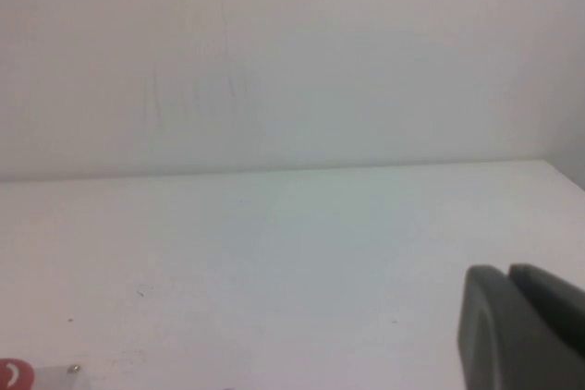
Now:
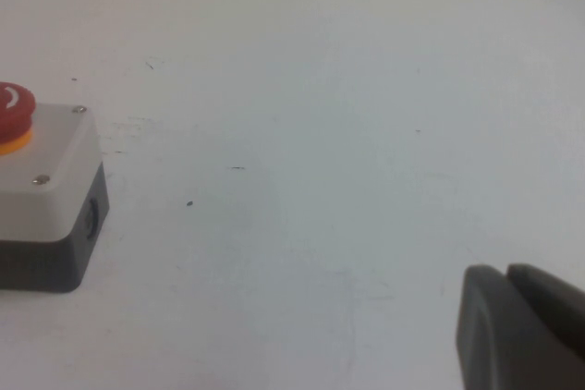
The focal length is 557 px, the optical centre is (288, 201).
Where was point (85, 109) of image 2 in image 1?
[79, 367]
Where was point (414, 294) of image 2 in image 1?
out of view
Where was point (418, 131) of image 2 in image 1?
[394, 321]
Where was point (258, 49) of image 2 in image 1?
[238, 260]
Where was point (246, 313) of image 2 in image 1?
out of view
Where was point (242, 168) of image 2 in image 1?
[232, 389]
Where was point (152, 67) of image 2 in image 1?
[141, 295]
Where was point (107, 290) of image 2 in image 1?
out of view
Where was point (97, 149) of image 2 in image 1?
out of view
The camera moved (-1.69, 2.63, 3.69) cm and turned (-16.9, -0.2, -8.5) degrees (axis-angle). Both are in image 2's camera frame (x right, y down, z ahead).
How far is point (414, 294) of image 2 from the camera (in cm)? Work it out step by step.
Match in image 1: out of view, so can't triangulate
Depth by eye ≈ 28.9 cm
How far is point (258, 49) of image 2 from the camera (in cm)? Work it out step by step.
Match in image 1: (238, 260)
Lens distortion: small
With the camera's turn undone = (238, 260) rotated by (16.9, 0.2, 8.5) degrees = (243, 87)
Parallax in y = 87 - 49 = 38 px
Pixels from centre = 87 - 201 = -114 px
Depth = (focal length · move down - pixels from centre · move ahead) / parallax = (557 · 2.63 - (-114) · 3.69) / 38 = (1464.91 - (-420.66)) / 38 = 1885.57 / 38 = 49.6 cm
